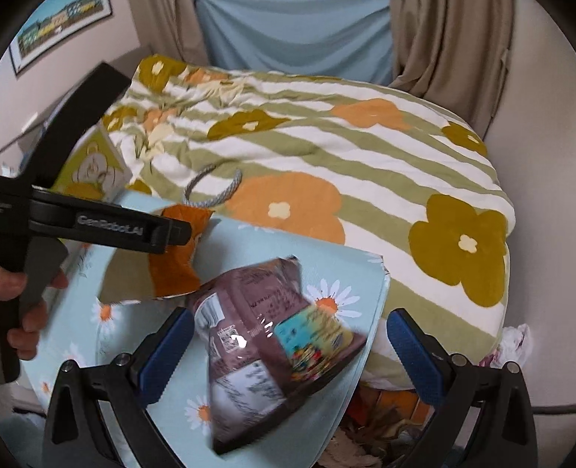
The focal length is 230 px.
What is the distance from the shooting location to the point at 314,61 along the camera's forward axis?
3.547 ft

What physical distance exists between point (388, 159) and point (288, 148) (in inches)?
10.65

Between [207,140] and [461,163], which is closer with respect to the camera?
[461,163]

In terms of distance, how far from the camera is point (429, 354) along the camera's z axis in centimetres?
6.6

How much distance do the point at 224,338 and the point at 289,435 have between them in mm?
103

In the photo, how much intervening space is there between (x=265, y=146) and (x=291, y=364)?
1.856 ft

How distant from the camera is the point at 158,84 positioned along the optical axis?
0.832 metres

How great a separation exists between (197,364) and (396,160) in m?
0.619

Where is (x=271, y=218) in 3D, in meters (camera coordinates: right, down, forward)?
(-0.034, -0.031, 0.459)

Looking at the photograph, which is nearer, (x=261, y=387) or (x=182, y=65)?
(x=261, y=387)

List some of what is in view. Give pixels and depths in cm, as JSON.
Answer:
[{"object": "purple snack bag", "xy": [274, 349], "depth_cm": 10.6}]

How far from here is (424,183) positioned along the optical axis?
0.491 metres

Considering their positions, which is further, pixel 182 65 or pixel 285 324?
pixel 182 65

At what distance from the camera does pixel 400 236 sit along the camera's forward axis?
1.379 ft

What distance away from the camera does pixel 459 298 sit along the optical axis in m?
0.328

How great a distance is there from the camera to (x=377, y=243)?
1.367 ft

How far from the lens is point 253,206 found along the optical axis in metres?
0.483

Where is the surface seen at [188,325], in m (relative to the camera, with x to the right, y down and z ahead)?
(-0.050, 0.045, 0.100)
